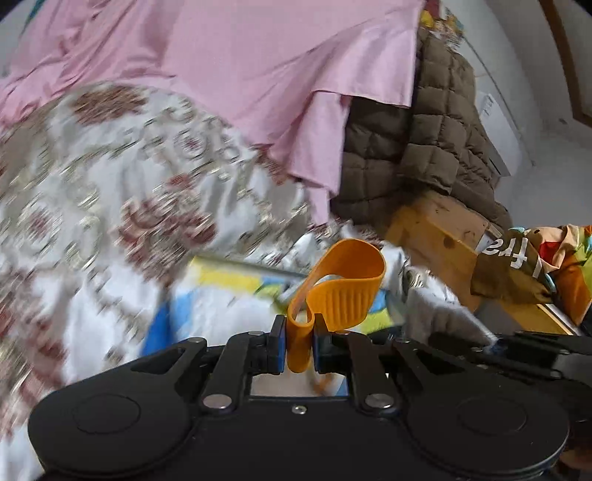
Give a pixel on the orange silicone strap, and its distance along the optical axis in mm.
<342, 284>, 163mm
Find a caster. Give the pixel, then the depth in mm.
I can't answer that: there isn't a caster in the photo.
Which is nearer to the camera, would you say: the point at <203, 319> or the point at <331, 211>? Reply in plain English.
Weighing the point at <203, 319> against the point at <331, 211> for camera distance, the nearer is the point at <203, 319>.
Tell me the distance between the point at <465, 463> and the point at <96, 85>. Reply in plain English.
Going straight from the point at <465, 463> to the point at <96, 85> covers 711mm.
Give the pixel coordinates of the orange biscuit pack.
I can't spot any orange biscuit pack.
